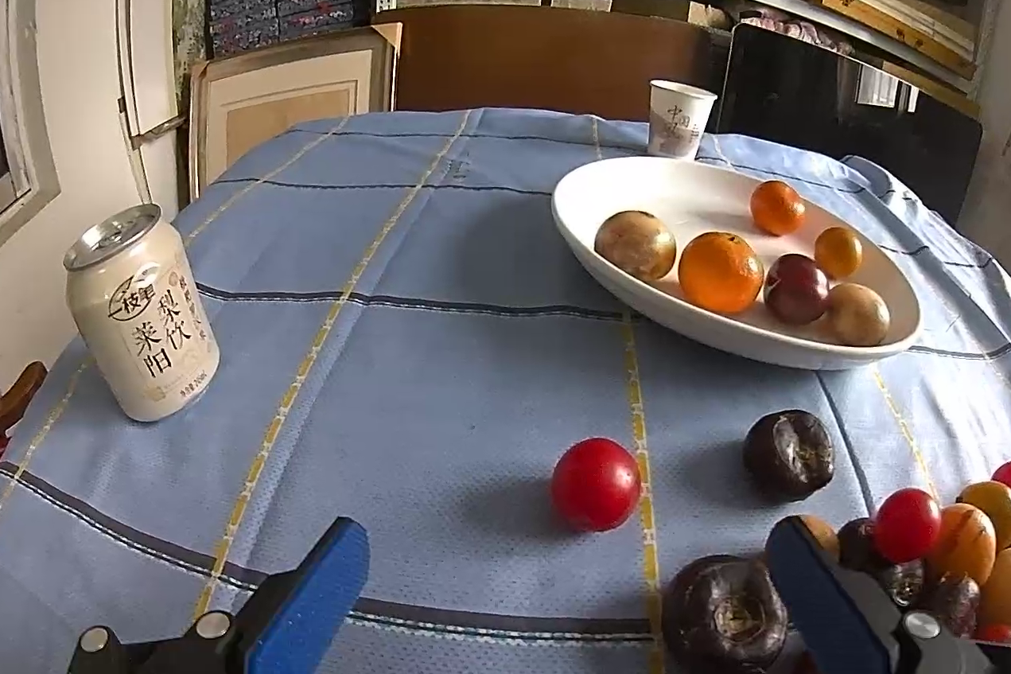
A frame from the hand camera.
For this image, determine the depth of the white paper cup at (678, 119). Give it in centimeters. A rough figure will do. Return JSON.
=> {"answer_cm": 45}
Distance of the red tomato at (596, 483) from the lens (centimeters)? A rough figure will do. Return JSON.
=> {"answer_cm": 16}
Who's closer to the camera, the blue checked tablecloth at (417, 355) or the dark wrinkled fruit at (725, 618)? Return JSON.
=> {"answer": "dark wrinkled fruit"}
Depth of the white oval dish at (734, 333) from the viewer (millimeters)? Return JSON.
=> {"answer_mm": 209}
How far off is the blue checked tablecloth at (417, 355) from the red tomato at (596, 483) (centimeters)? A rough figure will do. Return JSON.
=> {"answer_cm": 12}
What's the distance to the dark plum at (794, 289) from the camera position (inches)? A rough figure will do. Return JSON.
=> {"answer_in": 10}
